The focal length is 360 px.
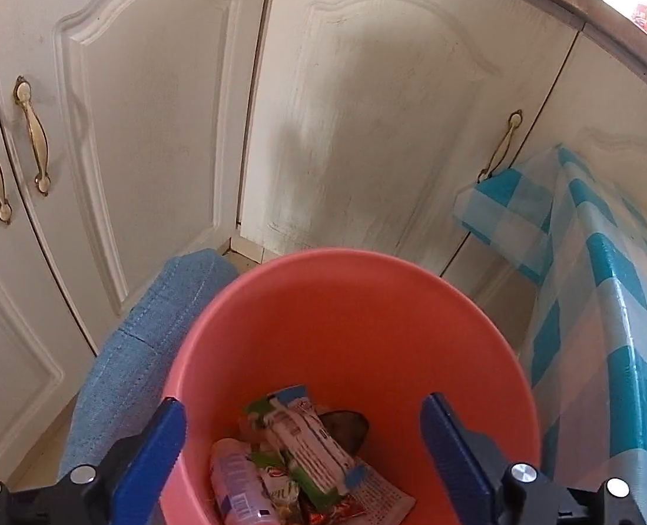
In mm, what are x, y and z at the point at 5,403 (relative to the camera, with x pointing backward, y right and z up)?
(-305, -416, -170)

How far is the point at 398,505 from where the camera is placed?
246mm

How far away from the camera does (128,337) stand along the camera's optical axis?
18.0 cm

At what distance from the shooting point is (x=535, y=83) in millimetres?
369

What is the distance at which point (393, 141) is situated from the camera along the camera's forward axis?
515mm

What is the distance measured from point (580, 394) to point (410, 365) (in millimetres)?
138

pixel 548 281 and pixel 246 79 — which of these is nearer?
pixel 548 281

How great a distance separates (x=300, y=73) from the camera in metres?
0.507

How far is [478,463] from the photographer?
68mm

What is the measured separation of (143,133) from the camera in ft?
1.283

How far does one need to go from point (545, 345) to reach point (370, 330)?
13.7cm

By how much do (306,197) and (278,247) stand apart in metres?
0.159

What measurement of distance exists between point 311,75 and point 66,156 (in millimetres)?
365

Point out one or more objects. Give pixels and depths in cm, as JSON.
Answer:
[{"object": "white plastic bottle", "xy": [243, 485], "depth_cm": 22.6}, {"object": "blue mat", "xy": [137, 344], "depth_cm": 18.0}, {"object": "pink bucket", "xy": [455, 356], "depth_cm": 23.5}]

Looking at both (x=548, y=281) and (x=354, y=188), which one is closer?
(x=548, y=281)

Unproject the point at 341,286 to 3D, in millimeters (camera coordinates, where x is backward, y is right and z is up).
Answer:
(-235, 12, -15)

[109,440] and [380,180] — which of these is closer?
[109,440]

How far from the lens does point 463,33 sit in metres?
0.373
